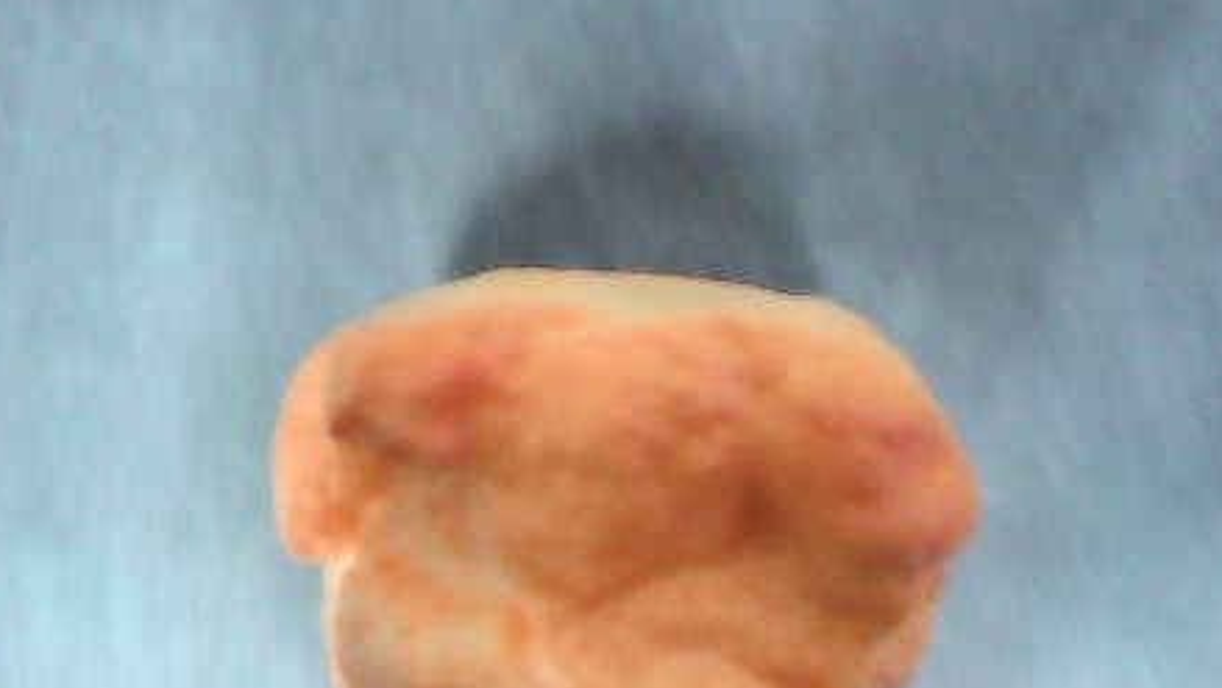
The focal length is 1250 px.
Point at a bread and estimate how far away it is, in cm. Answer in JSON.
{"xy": [633, 522], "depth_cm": 8.4}
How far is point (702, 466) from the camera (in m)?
0.084
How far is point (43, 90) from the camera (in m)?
0.125
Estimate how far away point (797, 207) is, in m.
0.123
